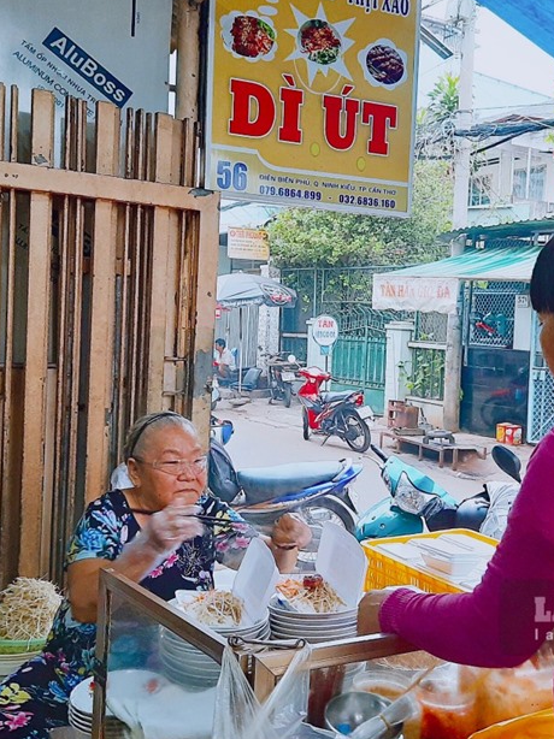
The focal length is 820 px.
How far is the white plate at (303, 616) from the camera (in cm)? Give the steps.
Edge pixels: (269, 613), (356, 615)
Physical span ≈ 14.9 cm
Span in pixels = √((356 - 269)² + (615 - 613)²) = 87 px
Distance from the camera = focal length · physical span / span in pixels = 820 · 14.9 / 87 = 140.4 cm
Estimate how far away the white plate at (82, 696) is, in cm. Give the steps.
Edge pixels: (89, 677), (88, 714)
Physical span ≈ 7.9 cm
Span in pixels = √((89 - 88)² + (714 - 677)²) = 37 px
Distance from the camera = focal length · physical span / span in pixels = 820 · 7.9 / 37 = 175.1 cm
